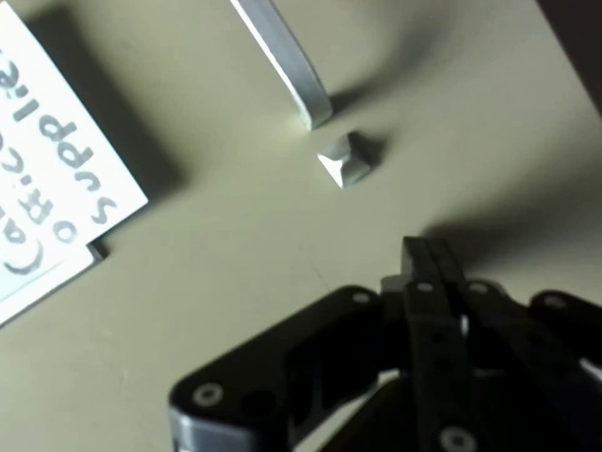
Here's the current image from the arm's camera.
> What's the range from the camera to the spot at pixel column 81, row 137?
Approx. 16.7 cm.
> Is the spot at pixel column 274, row 365 or is the spot at pixel column 191, row 239 the farther one from the camera?
The spot at pixel column 191, row 239.
> Calculate the distance from the spot at pixel column 191, row 239 to the spot at pixel column 374, row 95.
Approx. 8.8 cm.
> How far away does the spot at pixel column 189, row 130 sit from the point where this was shot?
Approx. 17.4 cm.
> Is the spot at pixel column 430, row 156 more than 26 cm from where the picture was taken?
Nope.
> how far away is the spot at pixel column 374, row 95 from the camera in this shot
Approx. 17.4 cm.
> Report the depth value at the spot at pixel column 306, row 189.
Approx. 17.7 cm.
> How far is the spot at pixel column 430, row 156 away from the spot at pixel column 189, row 130?
Approx. 9.2 cm.
